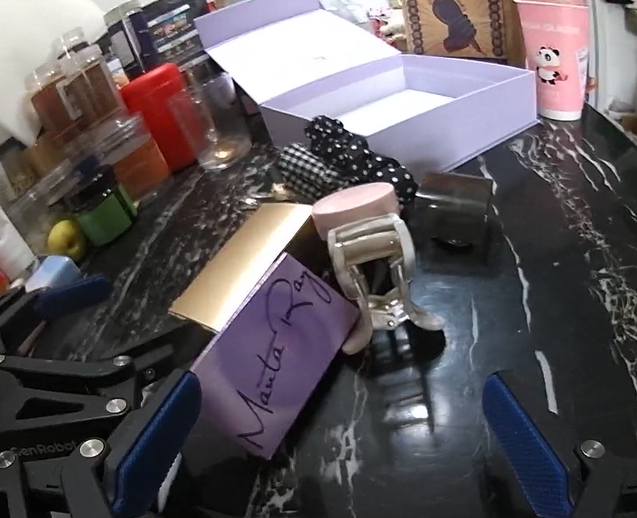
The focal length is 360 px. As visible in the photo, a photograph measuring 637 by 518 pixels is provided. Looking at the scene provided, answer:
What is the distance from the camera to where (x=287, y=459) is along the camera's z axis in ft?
0.469

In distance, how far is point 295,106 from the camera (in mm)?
412

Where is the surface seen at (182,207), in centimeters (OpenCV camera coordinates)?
(-15.4, -5.8, 38.1)

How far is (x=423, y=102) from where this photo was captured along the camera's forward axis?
41.1 cm

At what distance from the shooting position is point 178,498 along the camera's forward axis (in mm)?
138

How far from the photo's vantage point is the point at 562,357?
135 mm

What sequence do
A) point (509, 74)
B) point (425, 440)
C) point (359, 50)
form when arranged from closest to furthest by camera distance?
1. point (425, 440)
2. point (509, 74)
3. point (359, 50)

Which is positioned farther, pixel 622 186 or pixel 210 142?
pixel 210 142

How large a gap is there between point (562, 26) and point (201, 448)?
17.33 inches

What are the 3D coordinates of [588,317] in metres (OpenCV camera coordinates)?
(0.138, 0.030, 0.143)

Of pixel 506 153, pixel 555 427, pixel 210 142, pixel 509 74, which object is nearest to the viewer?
pixel 555 427

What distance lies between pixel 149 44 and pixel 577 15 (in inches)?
20.43

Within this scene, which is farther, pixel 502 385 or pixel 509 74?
pixel 509 74

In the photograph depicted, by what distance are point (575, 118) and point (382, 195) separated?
0.298 metres

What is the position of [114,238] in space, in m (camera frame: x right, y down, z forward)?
(-0.250, -0.026, 0.384)

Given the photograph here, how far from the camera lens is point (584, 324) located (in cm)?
14.2

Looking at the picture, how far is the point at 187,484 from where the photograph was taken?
14.3cm

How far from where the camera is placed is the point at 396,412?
14.6cm

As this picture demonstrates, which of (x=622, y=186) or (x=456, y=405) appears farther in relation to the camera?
(x=622, y=186)

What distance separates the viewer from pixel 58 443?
83mm

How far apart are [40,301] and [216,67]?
49.3 centimetres

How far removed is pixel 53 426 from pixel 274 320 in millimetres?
104

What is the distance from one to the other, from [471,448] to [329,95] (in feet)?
1.381
